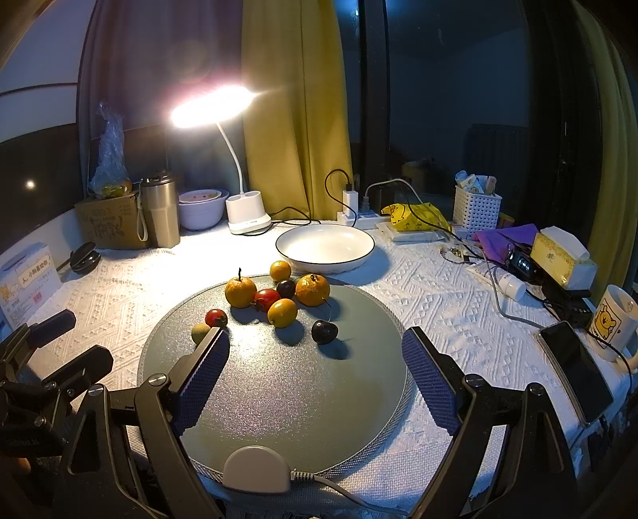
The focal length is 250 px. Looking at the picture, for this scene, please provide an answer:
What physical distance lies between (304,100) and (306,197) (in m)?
0.245

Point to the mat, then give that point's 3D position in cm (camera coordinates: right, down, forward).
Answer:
[279,399], at (-3.3, 12.5, 19.6)

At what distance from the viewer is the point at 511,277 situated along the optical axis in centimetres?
30.0

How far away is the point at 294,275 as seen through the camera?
1.276 ft

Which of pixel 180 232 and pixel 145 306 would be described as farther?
pixel 180 232

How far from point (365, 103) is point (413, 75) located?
171mm

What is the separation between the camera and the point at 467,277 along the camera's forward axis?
0.367 metres

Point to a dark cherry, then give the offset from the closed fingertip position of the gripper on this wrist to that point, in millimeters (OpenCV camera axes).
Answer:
[324,331], offset (8, 37, 122)

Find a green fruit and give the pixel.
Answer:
(199, 332)

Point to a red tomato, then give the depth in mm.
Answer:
(216, 318), 262 mm

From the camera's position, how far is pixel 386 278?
381 mm

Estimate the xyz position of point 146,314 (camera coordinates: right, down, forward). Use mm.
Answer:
(-246, 77, 290)

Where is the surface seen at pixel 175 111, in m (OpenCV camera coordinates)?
(-0.260, -0.277, 0.340)

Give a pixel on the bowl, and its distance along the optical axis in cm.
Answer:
[325,248], 47.0 cm

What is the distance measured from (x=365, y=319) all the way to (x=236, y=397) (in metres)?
0.175

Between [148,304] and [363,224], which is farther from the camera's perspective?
[363,224]

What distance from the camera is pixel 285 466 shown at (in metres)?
0.132

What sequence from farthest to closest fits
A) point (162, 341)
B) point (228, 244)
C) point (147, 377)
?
point (228, 244) → point (162, 341) → point (147, 377)

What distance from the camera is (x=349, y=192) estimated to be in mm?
560

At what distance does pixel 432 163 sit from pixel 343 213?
31.1 cm

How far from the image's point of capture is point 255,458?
13.5 centimetres

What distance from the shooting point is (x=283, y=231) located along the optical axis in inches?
22.52
